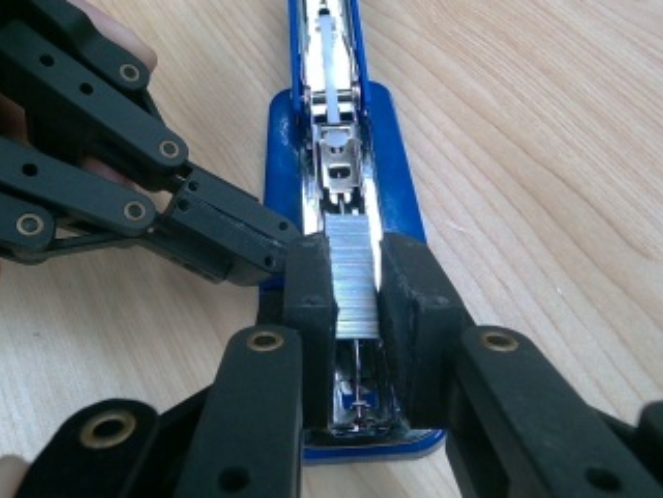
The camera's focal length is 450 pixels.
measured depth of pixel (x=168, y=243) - 117 millimetres
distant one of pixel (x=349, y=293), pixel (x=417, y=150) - pixel (x=417, y=150)
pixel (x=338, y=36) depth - 157 millimetres
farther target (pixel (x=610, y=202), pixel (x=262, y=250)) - pixel (x=610, y=202)
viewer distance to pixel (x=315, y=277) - 80 millimetres
